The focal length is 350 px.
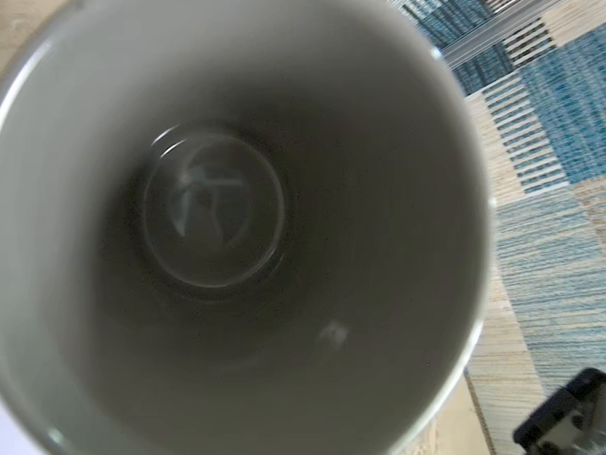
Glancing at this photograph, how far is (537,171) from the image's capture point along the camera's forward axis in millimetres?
699

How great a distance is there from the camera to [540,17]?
2.245ft

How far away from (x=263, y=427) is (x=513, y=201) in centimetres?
76.3

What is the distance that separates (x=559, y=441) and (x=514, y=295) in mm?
562

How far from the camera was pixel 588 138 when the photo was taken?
0.657m

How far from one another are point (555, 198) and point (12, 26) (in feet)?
2.660

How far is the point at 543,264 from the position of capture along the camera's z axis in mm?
698

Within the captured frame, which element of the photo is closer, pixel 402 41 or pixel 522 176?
pixel 402 41

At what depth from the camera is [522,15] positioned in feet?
2.264

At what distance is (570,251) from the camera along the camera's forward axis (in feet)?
2.218

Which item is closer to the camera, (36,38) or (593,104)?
(36,38)

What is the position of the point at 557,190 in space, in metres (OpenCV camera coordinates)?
(0.421, -0.064, 0.683)

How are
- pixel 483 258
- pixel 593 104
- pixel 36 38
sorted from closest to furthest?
1. pixel 36 38
2. pixel 483 258
3. pixel 593 104

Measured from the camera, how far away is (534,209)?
0.702 m

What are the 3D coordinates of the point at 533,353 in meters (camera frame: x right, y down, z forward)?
(0.391, 0.201, 0.712)

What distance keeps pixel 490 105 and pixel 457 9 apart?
0.597ft

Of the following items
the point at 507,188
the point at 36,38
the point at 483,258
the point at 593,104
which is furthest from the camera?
the point at 507,188

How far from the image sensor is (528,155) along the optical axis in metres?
0.704

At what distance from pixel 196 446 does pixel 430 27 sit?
775 mm

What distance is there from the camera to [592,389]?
0.224m

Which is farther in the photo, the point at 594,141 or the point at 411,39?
the point at 594,141

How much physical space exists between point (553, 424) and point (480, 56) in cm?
69.4

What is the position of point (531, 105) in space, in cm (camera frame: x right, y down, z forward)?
(39.8, -20.8, 69.9)
